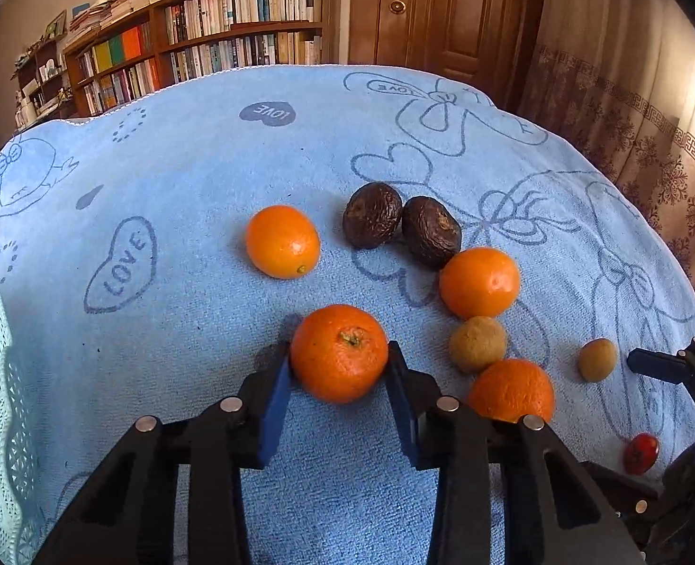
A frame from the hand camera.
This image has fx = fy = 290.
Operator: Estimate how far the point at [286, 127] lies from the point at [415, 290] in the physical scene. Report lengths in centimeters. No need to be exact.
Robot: 21
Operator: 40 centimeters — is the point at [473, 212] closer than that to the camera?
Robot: Yes.
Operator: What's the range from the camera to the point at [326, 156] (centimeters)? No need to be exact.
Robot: 23
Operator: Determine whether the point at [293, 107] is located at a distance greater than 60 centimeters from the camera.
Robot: No.
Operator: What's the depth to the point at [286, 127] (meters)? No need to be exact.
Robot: 0.26
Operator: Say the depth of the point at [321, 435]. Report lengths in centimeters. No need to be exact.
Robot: 11
